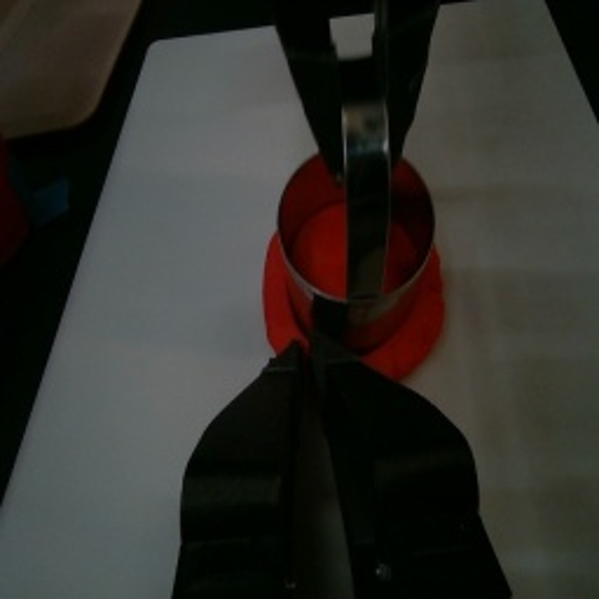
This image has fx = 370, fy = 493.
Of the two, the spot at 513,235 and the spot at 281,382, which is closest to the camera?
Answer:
Between the spot at 281,382 and the spot at 513,235, the nearer to the camera turns out to be the spot at 281,382.
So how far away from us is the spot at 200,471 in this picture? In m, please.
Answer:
The spot at 200,471 has a depth from the camera of 0.072 metres.
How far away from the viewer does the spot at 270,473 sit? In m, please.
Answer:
The depth of the spot at 270,473 is 0.072 metres.
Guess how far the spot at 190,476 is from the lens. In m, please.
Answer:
From the viewpoint of this photo, the spot at 190,476 is 0.071 metres away.
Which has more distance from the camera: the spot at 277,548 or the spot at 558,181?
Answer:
Of the pair the spot at 558,181 and the spot at 277,548, the one farther out is the spot at 558,181.
